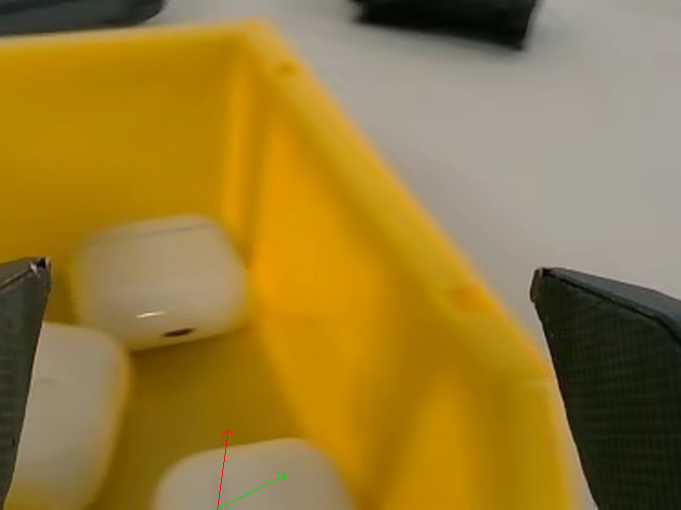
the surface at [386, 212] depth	6.2 inches
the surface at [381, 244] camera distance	6.1 inches
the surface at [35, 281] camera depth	3.6 inches
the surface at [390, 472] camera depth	6.6 inches
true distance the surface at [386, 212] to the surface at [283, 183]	2.0 inches
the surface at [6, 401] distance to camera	3.1 inches
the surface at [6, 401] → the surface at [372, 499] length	4.6 inches
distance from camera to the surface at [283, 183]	7.9 inches
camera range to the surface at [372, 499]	7.0 inches
